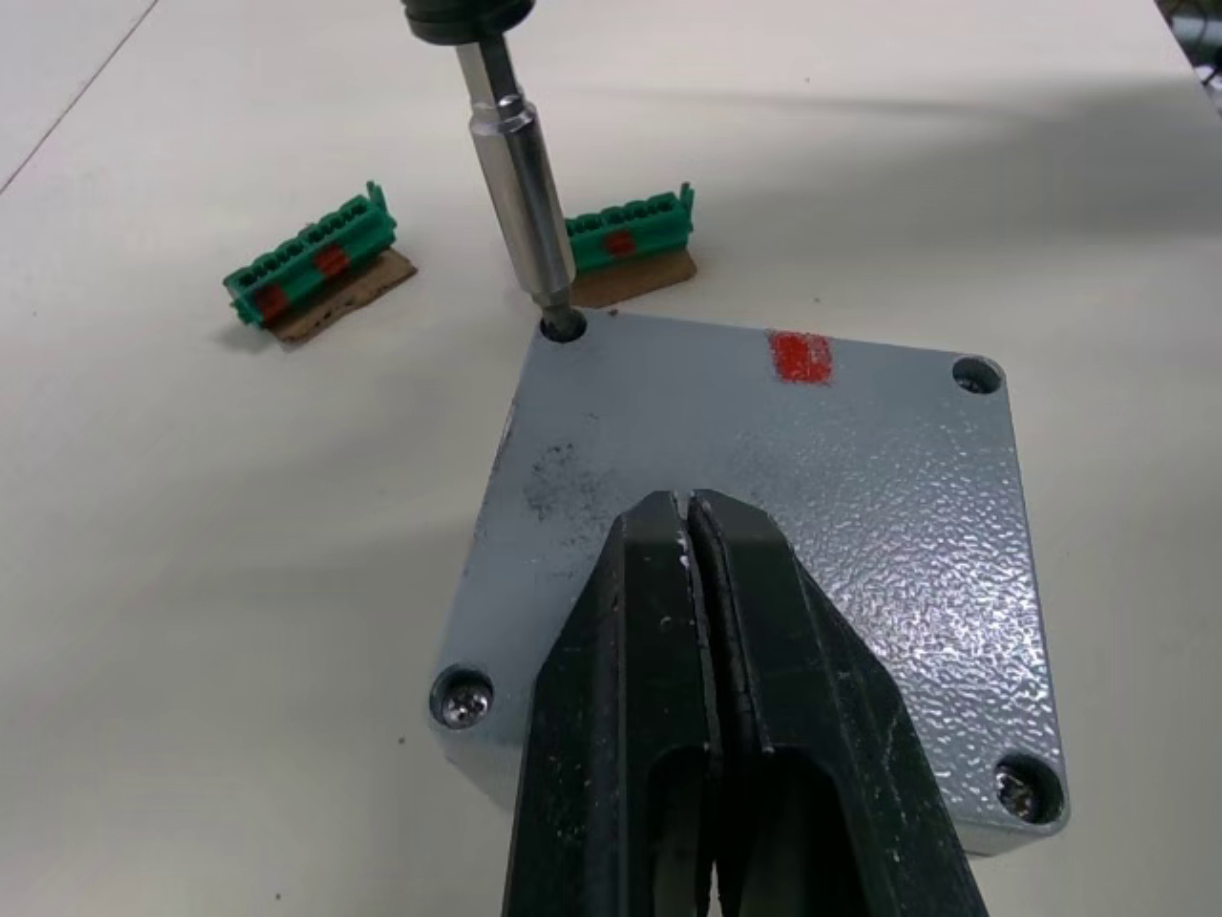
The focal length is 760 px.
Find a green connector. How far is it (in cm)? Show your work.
Position in the image: (350, 237)
Edge pixels: (237, 309), (387, 210)
Apparent size = sqrt((387 - 237)^2 + (309 - 210)^2) = 180 px
Real size ≈ 4.8 cm
Depth = focal length * real size / apparent size = 760 * 4.8 / 180 = 20.3 cm
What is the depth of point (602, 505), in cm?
10.3
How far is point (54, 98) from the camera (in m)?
0.268
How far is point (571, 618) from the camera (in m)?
0.078
